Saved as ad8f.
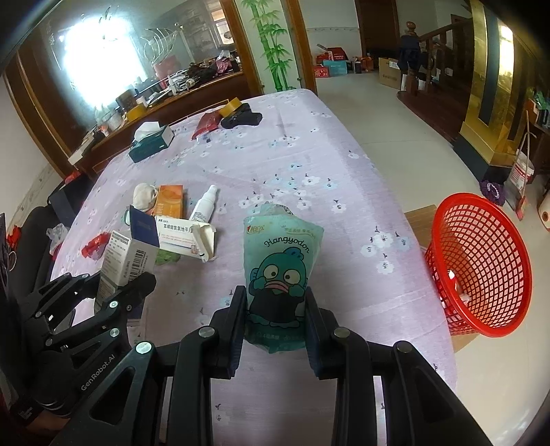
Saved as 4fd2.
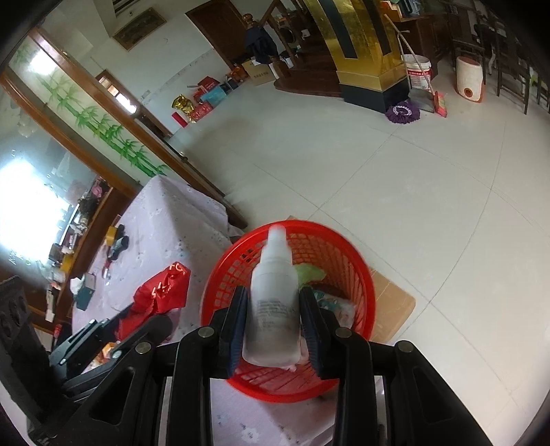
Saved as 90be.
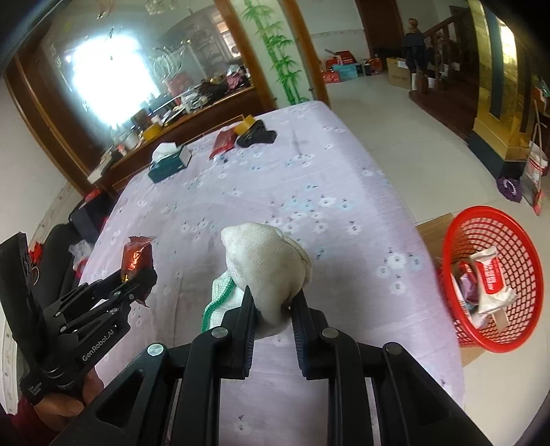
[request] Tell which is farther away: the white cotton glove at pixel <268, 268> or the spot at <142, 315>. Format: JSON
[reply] {"result": "spot at <142, 315>"}
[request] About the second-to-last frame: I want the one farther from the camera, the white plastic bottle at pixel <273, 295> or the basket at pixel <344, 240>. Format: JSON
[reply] {"result": "basket"}
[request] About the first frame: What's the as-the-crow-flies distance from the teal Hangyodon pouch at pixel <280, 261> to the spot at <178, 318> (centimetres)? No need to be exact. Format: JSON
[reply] {"result_cm": 21}
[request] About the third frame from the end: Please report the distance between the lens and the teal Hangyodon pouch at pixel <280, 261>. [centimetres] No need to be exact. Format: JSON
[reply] {"result_cm": 10}
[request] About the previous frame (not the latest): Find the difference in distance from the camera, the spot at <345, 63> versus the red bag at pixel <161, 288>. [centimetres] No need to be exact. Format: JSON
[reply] {"result_cm": 102}
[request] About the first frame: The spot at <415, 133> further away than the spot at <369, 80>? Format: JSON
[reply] {"result": false}
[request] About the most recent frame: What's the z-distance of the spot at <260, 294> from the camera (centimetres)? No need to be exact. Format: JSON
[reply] {"result_cm": 10}
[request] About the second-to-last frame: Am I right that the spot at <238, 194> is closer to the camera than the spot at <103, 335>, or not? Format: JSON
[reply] {"result": false}
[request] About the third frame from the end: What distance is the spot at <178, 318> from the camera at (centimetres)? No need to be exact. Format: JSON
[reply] {"result_cm": 24}
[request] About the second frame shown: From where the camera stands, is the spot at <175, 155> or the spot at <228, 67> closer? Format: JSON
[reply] {"result": "spot at <175, 155>"}
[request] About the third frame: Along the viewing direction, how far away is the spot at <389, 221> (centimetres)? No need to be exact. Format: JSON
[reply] {"result_cm": 27}
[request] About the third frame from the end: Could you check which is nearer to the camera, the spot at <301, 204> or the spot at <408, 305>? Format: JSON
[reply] {"result": "spot at <408, 305>"}
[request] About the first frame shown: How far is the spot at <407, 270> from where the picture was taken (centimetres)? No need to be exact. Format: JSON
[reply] {"result_cm": 20}
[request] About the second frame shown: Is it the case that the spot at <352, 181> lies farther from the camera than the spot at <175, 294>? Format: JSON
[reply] {"result": true}
